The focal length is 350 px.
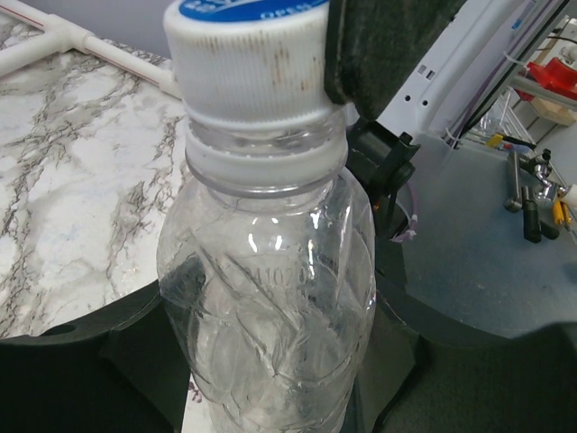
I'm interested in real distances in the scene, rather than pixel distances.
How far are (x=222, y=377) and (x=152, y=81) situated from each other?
1.844ft

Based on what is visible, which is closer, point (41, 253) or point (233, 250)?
point (233, 250)

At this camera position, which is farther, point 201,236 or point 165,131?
point 165,131

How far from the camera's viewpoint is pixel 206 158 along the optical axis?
0.06 metres

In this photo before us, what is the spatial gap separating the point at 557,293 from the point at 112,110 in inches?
28.35

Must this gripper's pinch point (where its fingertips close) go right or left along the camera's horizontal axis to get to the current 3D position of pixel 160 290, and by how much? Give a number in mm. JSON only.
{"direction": "left", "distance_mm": 32}

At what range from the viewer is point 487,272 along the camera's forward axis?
0.52 metres

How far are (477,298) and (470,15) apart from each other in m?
0.35

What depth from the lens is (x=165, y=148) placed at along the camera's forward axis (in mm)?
482

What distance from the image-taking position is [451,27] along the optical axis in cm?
33.0

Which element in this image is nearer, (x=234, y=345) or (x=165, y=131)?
(x=234, y=345)

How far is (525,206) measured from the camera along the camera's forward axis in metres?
0.64

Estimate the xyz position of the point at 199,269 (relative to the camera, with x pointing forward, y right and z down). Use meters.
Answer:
(0.081, -0.021, 0.011)

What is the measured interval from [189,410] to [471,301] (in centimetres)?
37.9

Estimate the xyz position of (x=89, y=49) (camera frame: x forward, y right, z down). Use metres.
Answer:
(0.543, -0.314, -0.267)

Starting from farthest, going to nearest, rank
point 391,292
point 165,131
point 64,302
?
point 165,131 > point 64,302 > point 391,292

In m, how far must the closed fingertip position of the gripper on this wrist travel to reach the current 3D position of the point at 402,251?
0.38

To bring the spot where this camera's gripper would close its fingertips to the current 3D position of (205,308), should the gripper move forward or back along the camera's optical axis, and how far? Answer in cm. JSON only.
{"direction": "back", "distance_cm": 6.6}

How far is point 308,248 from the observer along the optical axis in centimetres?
7.6

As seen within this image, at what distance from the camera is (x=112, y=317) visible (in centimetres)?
8.5

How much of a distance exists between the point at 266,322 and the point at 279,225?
2.2 centimetres

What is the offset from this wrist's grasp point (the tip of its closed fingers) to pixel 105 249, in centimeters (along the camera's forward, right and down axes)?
(21.5, -18.7, 1.1)

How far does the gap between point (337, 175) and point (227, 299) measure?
3.7 cm

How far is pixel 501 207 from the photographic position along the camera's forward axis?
0.64 metres

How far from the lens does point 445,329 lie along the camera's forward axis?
0.247ft

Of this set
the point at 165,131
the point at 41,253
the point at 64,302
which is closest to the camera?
the point at 64,302

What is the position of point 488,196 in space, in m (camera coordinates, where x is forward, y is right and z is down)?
(0.652, 0.366, -0.046)
